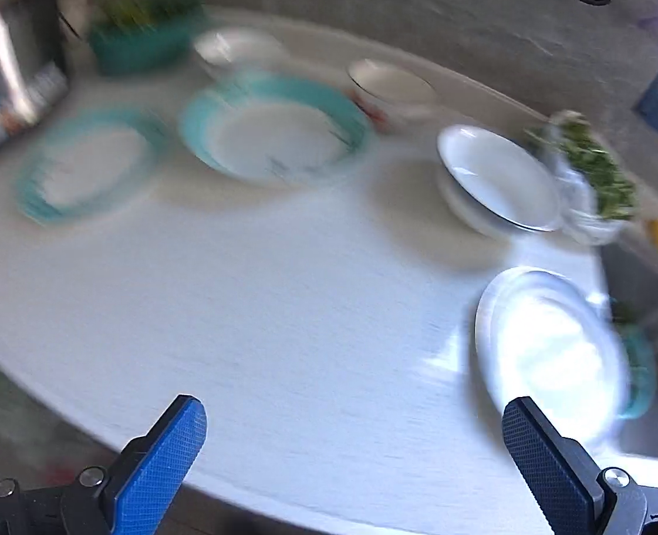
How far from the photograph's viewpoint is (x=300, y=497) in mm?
203

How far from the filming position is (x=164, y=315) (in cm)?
25.3

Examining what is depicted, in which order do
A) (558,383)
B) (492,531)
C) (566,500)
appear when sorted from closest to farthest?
1. (566,500)
2. (492,531)
3. (558,383)

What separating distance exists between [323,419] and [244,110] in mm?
350

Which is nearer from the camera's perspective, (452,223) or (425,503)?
(425,503)

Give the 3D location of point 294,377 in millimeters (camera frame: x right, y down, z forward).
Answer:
(-25, 77, 247)

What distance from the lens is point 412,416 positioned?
24.5cm

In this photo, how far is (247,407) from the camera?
230 millimetres

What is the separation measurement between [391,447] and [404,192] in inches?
9.80

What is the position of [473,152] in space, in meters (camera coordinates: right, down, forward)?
(0.171, -0.142, 0.398)

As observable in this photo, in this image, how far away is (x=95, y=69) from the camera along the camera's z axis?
16.80 inches

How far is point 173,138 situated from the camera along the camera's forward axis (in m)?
0.355

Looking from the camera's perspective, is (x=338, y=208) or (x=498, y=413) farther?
(x=338, y=208)

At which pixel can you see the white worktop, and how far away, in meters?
(260, 296), 0.276 meters

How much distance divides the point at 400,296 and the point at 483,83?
1.163ft

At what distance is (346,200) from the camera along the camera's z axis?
13.55 inches

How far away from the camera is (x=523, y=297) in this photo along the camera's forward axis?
324 mm

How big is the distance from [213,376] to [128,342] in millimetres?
72
